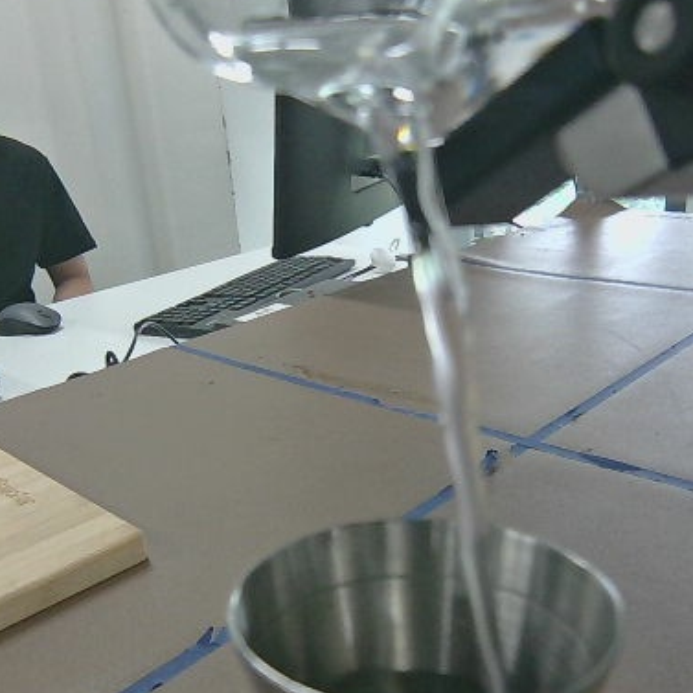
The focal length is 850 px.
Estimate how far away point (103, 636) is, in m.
0.402
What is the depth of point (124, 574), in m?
0.450
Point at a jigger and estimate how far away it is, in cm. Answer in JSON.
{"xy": [350, 624], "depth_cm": 12.8}
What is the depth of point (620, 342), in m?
0.736
